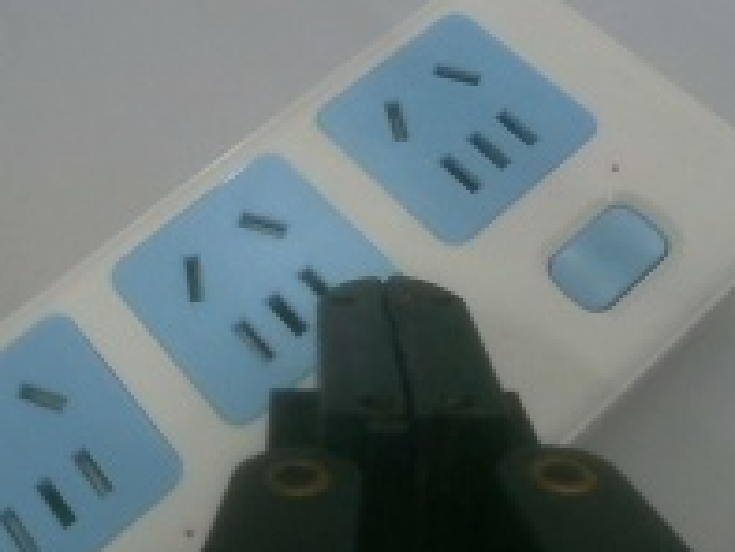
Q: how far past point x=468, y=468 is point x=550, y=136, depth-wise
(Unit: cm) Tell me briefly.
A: Around 5.5 cm deeper.
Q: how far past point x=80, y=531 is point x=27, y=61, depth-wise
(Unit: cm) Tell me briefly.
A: Around 7.2 cm deeper.
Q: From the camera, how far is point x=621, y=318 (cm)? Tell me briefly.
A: Estimated at 12.0 cm.
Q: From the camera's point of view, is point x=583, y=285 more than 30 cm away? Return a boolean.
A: false
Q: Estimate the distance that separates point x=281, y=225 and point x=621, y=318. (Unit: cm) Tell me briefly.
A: Around 5.2 cm.
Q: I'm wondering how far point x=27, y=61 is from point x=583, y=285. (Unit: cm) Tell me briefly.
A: roughly 13.3 cm
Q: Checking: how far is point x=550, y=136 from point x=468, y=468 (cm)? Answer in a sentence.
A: They're about 7.1 cm apart.
